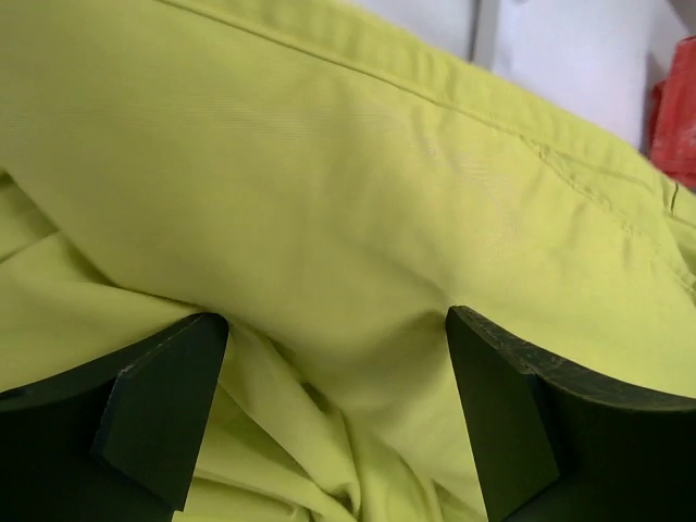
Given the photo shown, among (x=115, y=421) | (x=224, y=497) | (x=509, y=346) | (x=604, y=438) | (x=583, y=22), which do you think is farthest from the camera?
(x=583, y=22)

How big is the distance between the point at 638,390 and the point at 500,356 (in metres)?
0.028

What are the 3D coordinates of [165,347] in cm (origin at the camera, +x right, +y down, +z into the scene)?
(-4.5, 1.9, 10.3)

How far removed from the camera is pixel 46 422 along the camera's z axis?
6.2 cm

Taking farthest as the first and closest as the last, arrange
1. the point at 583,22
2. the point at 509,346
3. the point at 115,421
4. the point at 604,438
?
the point at 583,22 → the point at 509,346 → the point at 115,421 → the point at 604,438

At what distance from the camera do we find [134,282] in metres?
0.128

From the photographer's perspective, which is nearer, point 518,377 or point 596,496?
point 596,496

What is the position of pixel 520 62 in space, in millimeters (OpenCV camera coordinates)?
(157, -189, 390)

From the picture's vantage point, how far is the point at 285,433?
0.142m

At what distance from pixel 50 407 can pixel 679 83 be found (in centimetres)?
70.1

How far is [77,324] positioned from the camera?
4.56 inches

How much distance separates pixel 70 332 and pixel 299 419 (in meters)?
0.074

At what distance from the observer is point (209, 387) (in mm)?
131

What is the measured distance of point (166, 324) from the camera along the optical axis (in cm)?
12.4

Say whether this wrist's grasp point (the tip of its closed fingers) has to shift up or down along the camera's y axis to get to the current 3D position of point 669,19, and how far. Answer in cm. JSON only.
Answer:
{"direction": "up", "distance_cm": 36.6}

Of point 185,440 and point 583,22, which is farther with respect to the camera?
point 583,22

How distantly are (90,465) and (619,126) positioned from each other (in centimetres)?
61.0

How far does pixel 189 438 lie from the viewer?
0.380ft

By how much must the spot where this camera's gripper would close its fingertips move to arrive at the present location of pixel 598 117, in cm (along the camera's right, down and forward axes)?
(28.8, -18.6, 33.0)

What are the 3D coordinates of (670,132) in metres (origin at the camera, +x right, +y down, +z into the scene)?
(0.402, -0.170, 0.529)

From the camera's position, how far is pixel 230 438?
0.476 ft

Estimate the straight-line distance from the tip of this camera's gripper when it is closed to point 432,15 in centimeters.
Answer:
28.0

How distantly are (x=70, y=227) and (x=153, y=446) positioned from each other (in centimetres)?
7.1

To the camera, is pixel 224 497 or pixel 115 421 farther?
pixel 224 497

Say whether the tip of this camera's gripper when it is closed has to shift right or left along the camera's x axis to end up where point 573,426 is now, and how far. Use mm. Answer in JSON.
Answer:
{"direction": "right", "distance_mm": 40}

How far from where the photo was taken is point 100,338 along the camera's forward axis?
0.117m

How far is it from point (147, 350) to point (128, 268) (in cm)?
3.8
